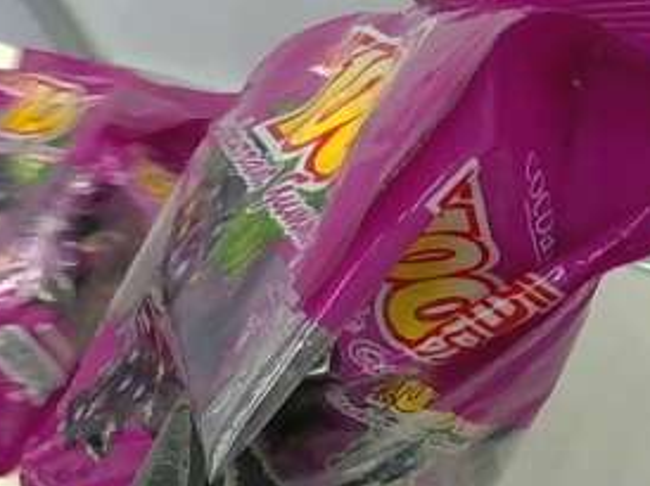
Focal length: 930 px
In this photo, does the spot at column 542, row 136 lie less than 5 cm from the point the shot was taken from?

nope

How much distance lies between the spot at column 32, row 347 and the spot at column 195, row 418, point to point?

About 17.3 cm apart.

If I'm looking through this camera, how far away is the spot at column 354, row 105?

14.4 cm.

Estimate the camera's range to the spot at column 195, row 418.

The depth is 13.2 cm.

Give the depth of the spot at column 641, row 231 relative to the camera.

Around 13.6 cm.

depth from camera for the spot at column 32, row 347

Somewhere near 28.8 cm.

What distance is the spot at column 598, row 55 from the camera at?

Estimated at 13.3 cm.

